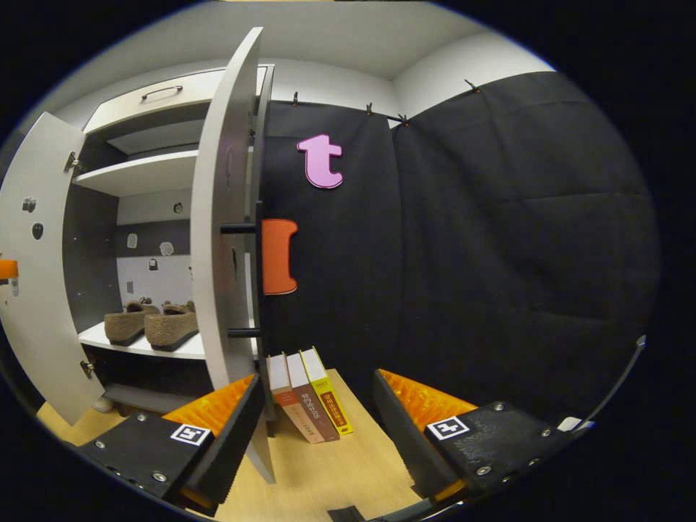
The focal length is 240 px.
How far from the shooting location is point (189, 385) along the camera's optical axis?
45.0cm

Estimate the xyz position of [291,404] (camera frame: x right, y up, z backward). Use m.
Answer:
(-0.118, -0.386, -0.435)

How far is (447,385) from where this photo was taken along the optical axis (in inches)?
33.75

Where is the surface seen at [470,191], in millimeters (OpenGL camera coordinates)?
(512, 322, -818)

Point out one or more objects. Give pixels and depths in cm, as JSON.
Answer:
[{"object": "books", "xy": [312, 395], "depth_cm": 44.7}]

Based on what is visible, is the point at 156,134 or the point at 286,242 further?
the point at 286,242

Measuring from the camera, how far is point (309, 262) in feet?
3.035

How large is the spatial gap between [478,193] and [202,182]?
0.945 meters

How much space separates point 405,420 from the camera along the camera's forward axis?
8.4cm

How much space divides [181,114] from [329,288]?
0.890 metres

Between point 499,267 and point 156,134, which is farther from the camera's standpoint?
point 499,267

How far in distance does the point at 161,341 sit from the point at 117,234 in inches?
19.74

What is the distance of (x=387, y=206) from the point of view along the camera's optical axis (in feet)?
3.403

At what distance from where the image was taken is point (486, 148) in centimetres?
71.2

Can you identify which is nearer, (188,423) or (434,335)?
(188,423)

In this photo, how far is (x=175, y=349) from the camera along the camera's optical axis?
0.348 metres

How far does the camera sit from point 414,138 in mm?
1032

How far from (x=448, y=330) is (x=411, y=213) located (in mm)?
638
